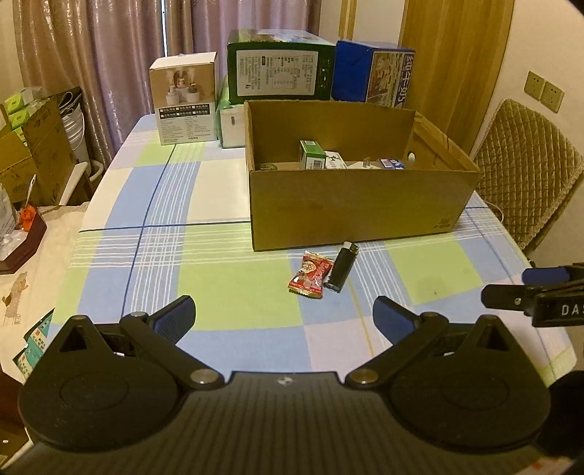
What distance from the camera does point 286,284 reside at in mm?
332

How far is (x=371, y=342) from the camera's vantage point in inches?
11.05

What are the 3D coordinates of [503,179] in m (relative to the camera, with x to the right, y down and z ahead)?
(0.786, -0.191, 0.738)

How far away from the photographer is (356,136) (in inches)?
19.18

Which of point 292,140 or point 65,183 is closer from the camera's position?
point 292,140

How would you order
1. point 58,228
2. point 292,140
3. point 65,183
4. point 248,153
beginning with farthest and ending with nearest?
point 65,183 → point 58,228 → point 292,140 → point 248,153

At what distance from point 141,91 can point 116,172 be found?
1.13 m

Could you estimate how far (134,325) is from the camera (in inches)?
3.18

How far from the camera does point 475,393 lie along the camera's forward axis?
0.04m

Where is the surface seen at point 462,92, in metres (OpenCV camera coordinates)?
(0.645, -0.509, 0.743)

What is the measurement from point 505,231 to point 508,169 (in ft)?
1.63

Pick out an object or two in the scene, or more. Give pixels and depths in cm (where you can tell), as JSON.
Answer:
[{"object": "checked tablecloth", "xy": [226, 292], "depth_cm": 31.9}, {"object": "quilted chair", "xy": [526, 172]}, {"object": "green carton", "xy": [312, 155], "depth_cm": 37.5}, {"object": "dark green box", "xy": [279, 71], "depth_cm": 44.4}, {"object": "blue milk carton case", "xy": [374, 75], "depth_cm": 49.5}, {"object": "white box", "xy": [184, 99], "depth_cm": 47.7}]

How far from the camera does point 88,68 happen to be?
3.200ft

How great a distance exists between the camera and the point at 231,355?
264mm

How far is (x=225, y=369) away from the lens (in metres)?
0.25

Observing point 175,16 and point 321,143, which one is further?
point 175,16

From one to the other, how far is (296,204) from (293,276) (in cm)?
9.3

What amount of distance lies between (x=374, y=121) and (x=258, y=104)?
219 mm
